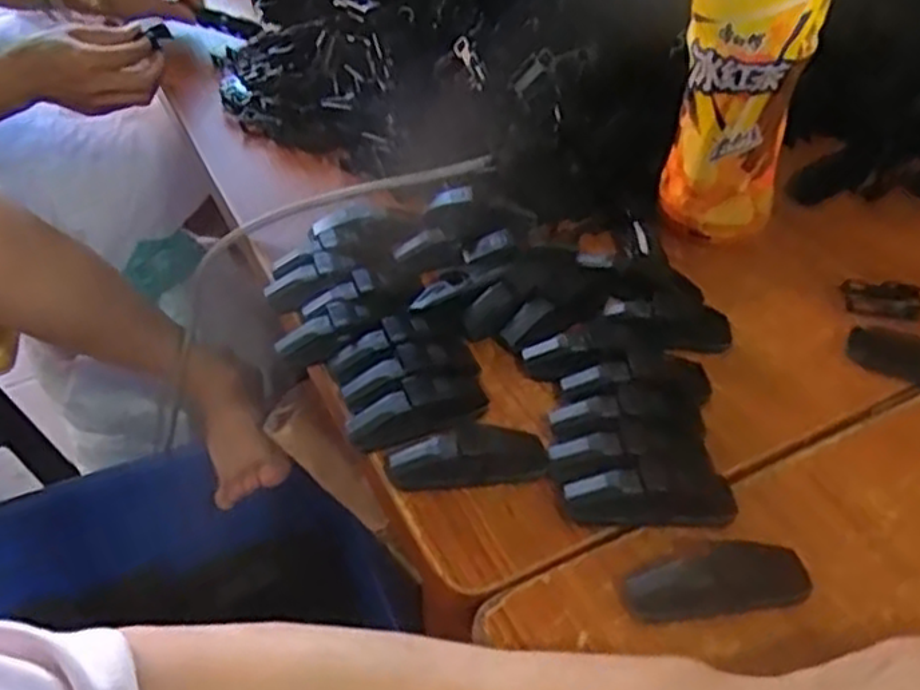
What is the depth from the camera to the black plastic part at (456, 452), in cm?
40.5
